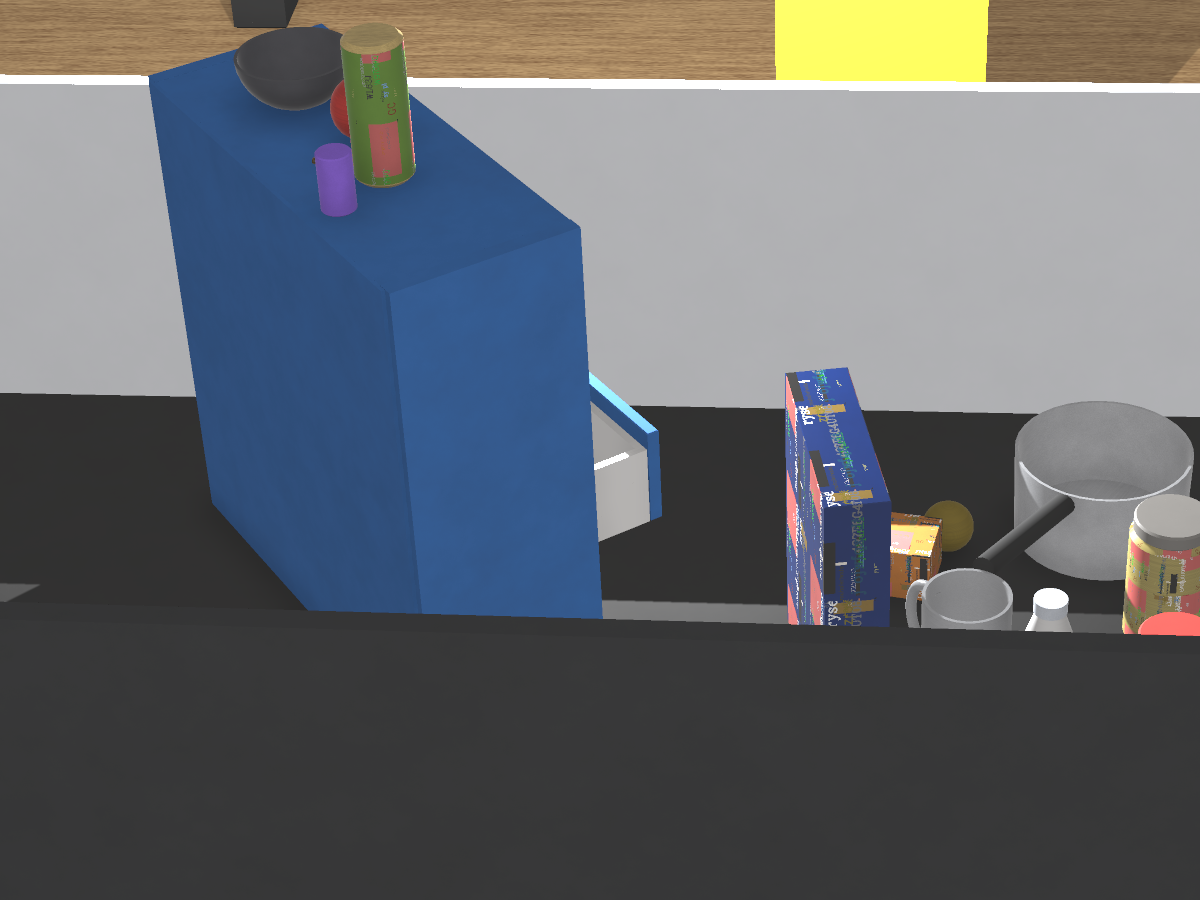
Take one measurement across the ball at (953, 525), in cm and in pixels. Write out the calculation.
Actual size ~ 4.9 cm
Opposite edges: (941, 501), (963, 546)
Size in pixels = sqrt((963 - 941)**2 + (546 - 501)**2) = 50 px
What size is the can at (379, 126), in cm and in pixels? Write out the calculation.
Actual size ~ 14.0 cm
Opposite edges: (370, 23), (385, 187)
Size in pixels = sqrt((385 - 370)**2 + (187 - 23)**2) = 165 px
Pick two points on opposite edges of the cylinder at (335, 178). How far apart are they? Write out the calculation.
Actual size ~ 6.2 cm
Opposite edges: (331, 143), (340, 216)
Size in pixels = sqrt((340 - 331)**2 + (216 - 143)**2) = 74 px
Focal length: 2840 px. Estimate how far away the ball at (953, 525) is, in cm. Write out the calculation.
Distance = focal length * actual size / size in pixels = 2840 * 4.9 / 50 = 278.3 cm
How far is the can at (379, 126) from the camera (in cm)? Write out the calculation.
Distance = focal length * actual size / size in pixels = 2840 * 14.0 / 165 = 241.0 cm
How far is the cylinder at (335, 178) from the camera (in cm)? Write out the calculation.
Distance = focal length * actual size / size in pixels = 2840 * 6.2 / 74 = 237.9 cm
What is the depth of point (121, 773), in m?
2.047
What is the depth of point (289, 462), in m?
2.634
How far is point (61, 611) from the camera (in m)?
1.980
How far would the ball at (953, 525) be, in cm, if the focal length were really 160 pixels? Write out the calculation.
Distance = focal length * actual size / size in pixels = 160 * 4.9 / 50 = 15.7 cm
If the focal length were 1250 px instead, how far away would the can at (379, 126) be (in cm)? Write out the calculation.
Distance = focal length * actual size / size in pixels = 1250 * 14.0 / 165 = 106.1 cm
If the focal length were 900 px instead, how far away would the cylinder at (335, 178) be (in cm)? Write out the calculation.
Distance = focal length * actual size / size in pixels = 900 * 6.2 / 74 = 75.4 cm
